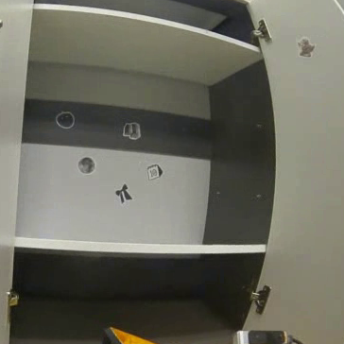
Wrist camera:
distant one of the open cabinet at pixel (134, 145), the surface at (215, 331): The open cabinet at pixel (134, 145)
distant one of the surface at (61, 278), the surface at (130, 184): The surface at (130, 184)
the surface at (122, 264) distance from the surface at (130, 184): 20.7 cm
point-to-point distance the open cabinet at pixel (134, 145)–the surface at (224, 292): 42.1 cm
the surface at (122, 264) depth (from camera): 64.0 cm
